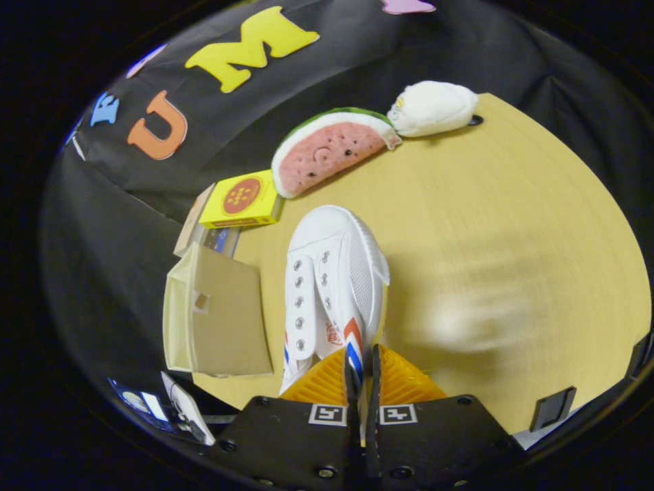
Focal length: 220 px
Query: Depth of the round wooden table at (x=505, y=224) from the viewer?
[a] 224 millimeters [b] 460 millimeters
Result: a
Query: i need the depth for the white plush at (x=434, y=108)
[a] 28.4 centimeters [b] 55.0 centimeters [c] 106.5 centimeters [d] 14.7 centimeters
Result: a
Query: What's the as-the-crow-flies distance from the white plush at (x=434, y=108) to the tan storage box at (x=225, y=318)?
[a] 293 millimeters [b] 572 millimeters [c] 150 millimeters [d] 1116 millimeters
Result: b
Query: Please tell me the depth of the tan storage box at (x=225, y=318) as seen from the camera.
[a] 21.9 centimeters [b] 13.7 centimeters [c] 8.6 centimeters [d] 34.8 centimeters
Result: d
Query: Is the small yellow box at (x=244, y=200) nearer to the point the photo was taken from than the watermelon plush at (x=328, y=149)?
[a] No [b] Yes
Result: a
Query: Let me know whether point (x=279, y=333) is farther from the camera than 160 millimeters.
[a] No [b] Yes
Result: b
